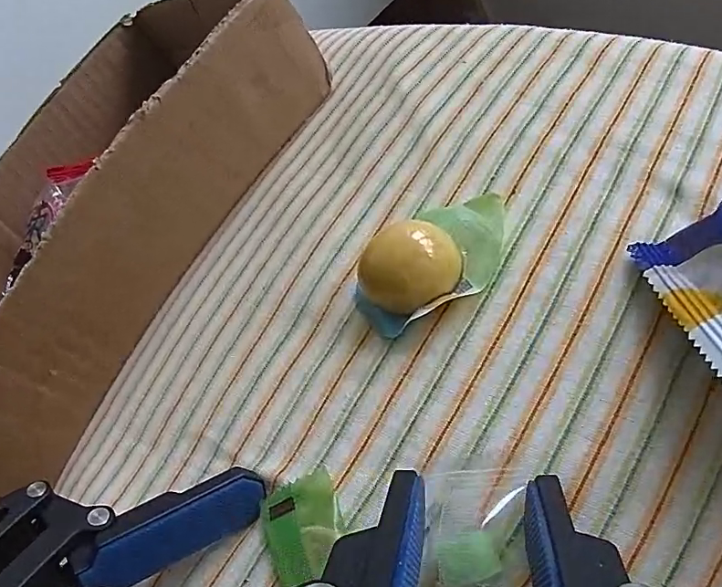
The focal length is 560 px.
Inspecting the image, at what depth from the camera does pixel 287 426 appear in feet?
0.526

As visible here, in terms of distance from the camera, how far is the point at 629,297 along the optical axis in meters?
0.130

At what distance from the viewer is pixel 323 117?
237mm

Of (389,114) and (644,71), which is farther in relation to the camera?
(389,114)

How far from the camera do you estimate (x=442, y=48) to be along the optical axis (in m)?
0.223

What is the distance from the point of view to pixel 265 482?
153 millimetres

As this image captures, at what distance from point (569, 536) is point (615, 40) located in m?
0.179

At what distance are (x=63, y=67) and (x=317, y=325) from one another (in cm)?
32.4

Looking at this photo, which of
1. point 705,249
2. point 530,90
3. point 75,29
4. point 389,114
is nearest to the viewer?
point 705,249

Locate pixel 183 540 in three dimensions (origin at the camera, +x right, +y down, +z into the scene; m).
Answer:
(-0.051, 0.065, 0.139)

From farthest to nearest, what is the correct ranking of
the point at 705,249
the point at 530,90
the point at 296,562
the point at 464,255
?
the point at 530,90 → the point at 464,255 → the point at 296,562 → the point at 705,249

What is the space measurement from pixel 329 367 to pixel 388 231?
43 mm

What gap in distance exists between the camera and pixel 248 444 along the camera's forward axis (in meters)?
0.164

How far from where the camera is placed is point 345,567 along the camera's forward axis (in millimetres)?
88

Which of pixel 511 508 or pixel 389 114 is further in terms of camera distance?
pixel 389 114

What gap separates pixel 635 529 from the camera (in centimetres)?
10.2

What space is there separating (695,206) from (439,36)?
14.4 centimetres

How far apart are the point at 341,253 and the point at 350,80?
10.0cm

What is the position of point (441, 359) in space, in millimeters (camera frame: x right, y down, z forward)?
(21, 17, 148)

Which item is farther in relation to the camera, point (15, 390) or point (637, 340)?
point (15, 390)

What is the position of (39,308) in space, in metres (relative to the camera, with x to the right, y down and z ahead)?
(-0.112, 0.002, 0.173)

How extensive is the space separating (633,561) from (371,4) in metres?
0.579

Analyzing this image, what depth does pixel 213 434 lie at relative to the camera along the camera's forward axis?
0.172 metres
